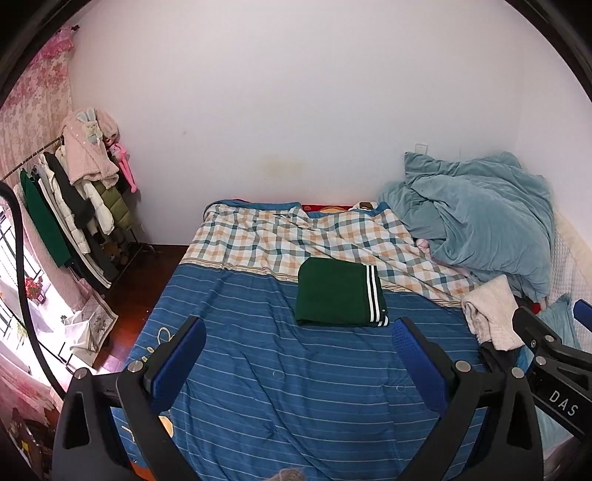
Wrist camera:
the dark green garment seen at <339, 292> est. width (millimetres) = 308
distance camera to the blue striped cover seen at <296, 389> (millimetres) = 582
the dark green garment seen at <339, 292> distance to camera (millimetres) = 789
